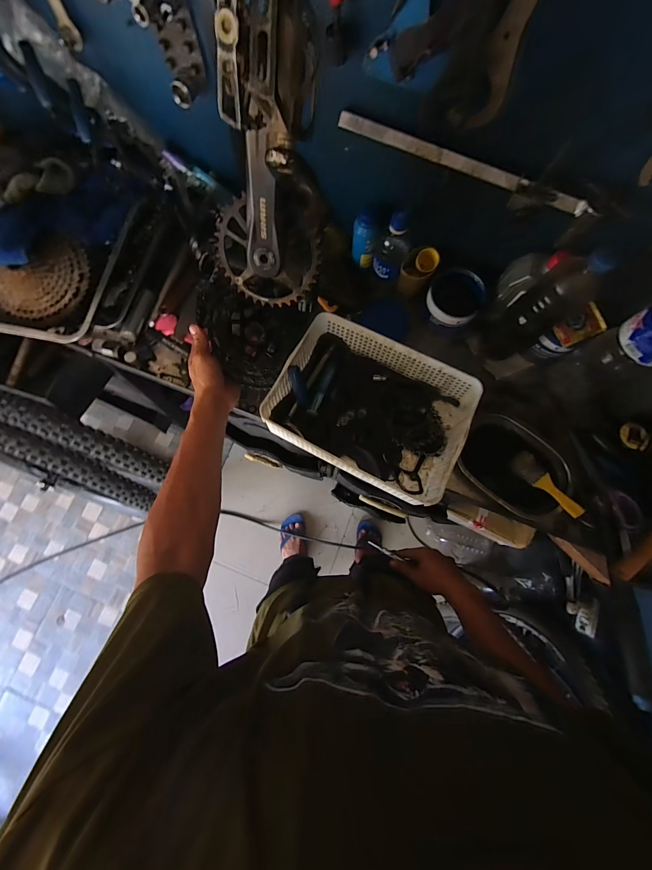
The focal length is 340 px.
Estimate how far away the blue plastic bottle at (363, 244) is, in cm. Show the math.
Edges: (366, 213), (362, 268)
Physical size parallel to the image plane ≈ 10.6 cm
Size in pixels = √((366 − 362)² + (268 − 213)²) = 55 px
Distance = focal length × physical size / size in pixels = 340 × 10.6 / 55 = 65.5 cm
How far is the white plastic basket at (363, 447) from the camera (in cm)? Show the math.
Edges: (283, 366), (461, 451)
Physical size parallel to the image plane ≈ 35.7 cm
Size in pixels = √((461 − 283)² + (451 − 366)²) = 197 px
Distance = focal length × physical size / size in pixels = 340 × 35.7 / 197 = 61.6 cm
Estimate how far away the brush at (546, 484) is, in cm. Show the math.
Edges: (515, 456), (578, 519)
Physical size parallel to the image plane ≈ 16.2 cm
Size in pixels = √((578 − 515)² + (519 − 456)²) = 89 px
Distance = focal length × physical size / size in pixels = 340 × 16.2 / 89 = 61.9 cm
